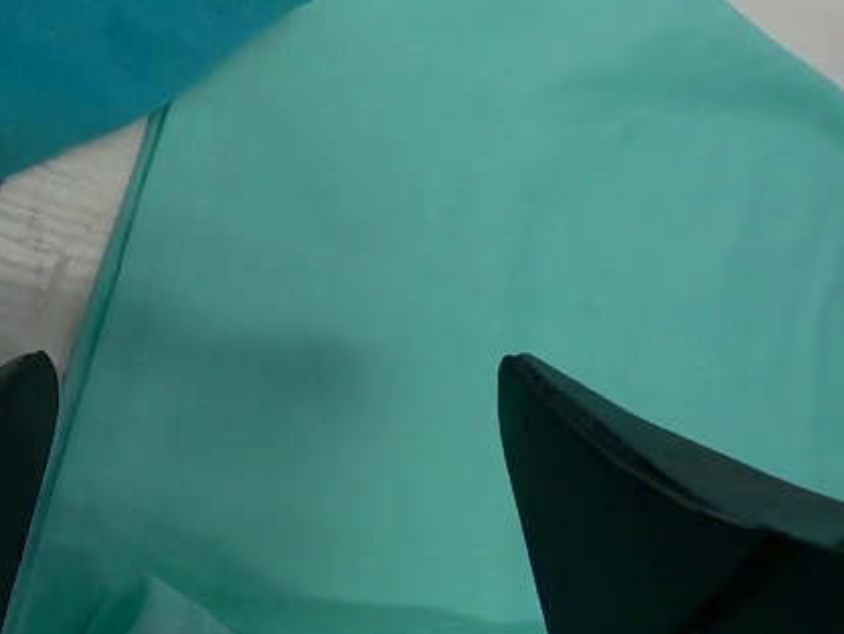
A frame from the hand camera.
Euclidean distance, fingertips → the sea-green cloth at (519,138)?

12.5cm

